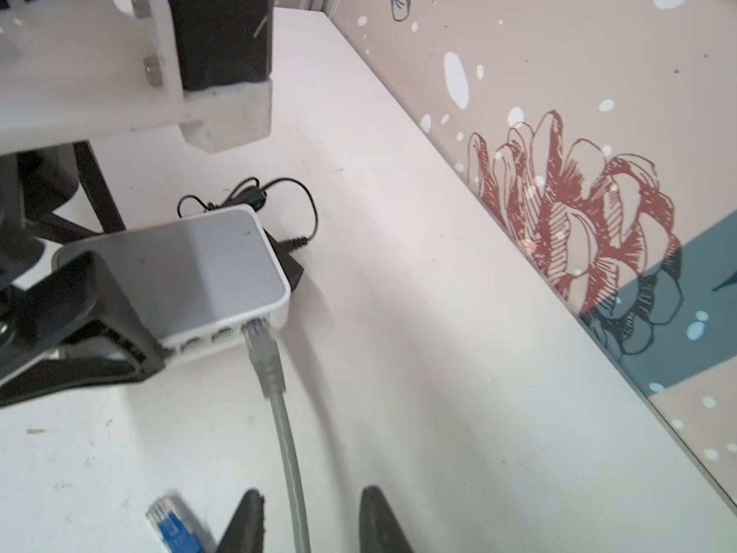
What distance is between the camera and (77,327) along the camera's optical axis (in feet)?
0.329

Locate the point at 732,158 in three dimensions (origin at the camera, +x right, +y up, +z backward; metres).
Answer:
(0.275, 0.085, -0.349)

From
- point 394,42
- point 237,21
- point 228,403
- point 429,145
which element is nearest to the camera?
point 237,21

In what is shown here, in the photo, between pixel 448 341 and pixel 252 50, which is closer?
pixel 252 50

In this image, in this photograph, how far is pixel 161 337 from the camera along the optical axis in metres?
0.162

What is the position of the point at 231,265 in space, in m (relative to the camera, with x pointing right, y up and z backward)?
(-0.070, 0.005, -0.193)

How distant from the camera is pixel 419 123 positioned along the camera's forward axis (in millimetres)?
543

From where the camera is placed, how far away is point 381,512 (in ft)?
0.274

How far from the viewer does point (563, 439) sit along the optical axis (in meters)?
0.315

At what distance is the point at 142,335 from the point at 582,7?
0.453 meters

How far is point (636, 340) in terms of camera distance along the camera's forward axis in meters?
0.414

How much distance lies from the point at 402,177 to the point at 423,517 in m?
0.293

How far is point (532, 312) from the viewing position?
0.382m

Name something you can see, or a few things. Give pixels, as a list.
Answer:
- grey cable (287, 452)

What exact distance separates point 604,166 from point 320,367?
1.076ft

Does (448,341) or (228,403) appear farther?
(448,341)

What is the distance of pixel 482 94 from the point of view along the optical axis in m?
0.478

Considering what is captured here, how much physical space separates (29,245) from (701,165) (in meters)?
0.449
